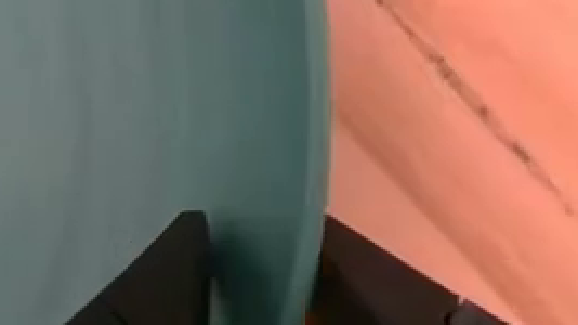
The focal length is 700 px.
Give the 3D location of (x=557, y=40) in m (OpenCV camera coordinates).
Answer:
(0.047, -0.022, 0.130)

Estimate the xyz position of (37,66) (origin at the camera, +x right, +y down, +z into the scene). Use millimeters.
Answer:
(-46, -18, 123)

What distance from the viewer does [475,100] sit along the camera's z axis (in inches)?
5.11

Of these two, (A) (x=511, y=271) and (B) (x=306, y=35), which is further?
(A) (x=511, y=271)

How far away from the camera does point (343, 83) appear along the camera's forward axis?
13.0 centimetres

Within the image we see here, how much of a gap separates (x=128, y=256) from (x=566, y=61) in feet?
0.276

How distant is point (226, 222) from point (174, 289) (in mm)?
31

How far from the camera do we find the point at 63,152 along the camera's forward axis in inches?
4.82

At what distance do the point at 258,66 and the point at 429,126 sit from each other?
4.0cm

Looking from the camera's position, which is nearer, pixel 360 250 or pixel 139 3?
pixel 360 250

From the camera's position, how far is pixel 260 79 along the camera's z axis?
4.07 inches

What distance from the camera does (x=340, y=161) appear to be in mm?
130

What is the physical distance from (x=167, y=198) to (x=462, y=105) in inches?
2.17

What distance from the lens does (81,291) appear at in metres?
0.121

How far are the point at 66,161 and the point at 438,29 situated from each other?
0.071 m

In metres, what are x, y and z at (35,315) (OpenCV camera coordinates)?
(-0.045, 0.027, 0.122)

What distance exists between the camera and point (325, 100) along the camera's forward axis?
0.094 metres

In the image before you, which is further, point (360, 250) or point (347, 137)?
point (347, 137)

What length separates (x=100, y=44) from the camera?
0.121 metres

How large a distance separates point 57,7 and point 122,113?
2.4 centimetres

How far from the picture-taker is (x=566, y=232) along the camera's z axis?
0.130 metres
